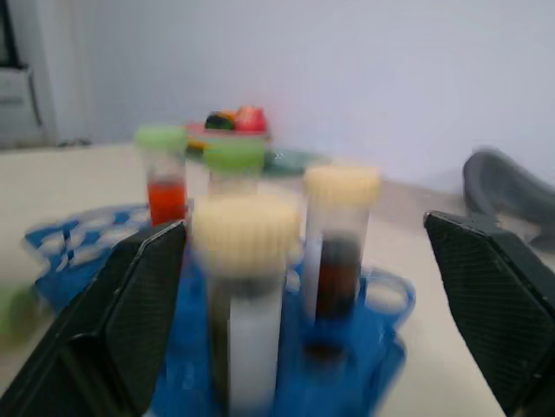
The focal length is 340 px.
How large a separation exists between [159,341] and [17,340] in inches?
6.84

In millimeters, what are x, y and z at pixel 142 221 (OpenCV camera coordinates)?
(-106, 10, 283)

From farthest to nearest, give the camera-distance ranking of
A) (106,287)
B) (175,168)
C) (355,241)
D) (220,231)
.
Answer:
1. (175,168)
2. (355,241)
3. (220,231)
4. (106,287)

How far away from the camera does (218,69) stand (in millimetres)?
810

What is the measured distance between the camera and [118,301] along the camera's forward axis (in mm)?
61

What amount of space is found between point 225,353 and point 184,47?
0.889 metres

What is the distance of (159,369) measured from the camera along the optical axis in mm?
76

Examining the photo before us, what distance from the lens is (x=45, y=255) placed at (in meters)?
0.222

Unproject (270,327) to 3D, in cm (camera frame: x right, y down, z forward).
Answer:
(-0.1, 3.9, 11.4)

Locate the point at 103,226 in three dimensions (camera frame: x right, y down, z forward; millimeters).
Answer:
(-130, 14, 265)

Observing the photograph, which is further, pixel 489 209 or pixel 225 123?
pixel 225 123

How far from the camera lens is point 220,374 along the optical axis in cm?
12.1

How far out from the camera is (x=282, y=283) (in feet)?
0.368

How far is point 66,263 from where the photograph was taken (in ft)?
0.709

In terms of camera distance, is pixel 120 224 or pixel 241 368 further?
pixel 120 224

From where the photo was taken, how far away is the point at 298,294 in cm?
18.9

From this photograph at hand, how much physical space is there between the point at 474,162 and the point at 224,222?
444mm

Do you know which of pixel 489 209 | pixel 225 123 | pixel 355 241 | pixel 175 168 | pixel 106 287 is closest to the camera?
pixel 106 287

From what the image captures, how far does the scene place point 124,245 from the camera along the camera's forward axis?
7.2 centimetres

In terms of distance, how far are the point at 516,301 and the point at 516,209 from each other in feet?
1.521

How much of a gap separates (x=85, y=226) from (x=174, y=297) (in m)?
0.211

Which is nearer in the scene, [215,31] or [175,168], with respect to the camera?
[175,168]
